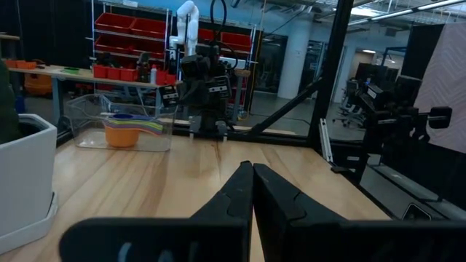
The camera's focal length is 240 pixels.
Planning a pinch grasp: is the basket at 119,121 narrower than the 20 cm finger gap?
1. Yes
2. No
1.
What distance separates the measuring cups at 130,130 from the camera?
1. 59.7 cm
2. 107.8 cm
1.
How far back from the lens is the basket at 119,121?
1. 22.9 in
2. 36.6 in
1.
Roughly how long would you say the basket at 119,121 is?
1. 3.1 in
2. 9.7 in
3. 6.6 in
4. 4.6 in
2.
